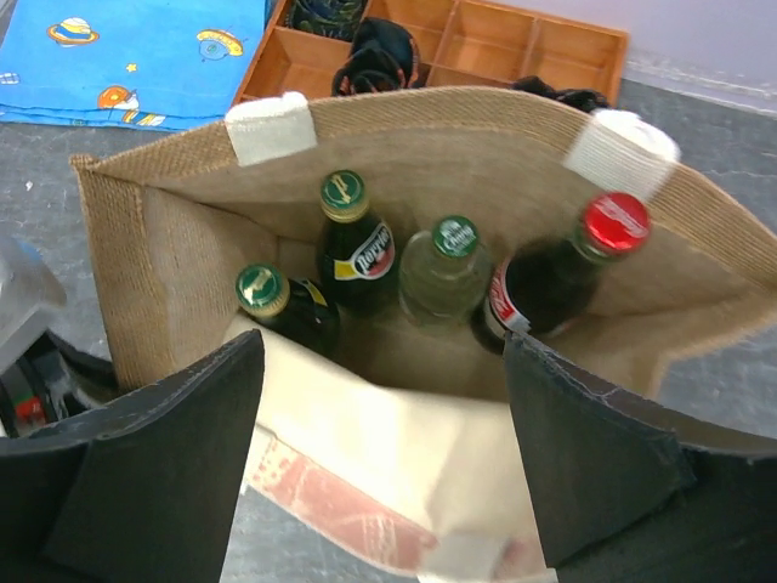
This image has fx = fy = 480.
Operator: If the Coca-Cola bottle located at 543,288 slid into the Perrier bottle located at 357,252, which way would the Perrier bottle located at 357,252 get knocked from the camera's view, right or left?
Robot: Left.
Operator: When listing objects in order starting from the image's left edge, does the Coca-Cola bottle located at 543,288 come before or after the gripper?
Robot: After.
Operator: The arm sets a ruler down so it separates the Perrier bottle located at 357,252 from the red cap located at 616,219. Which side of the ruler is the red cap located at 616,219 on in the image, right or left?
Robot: Right.
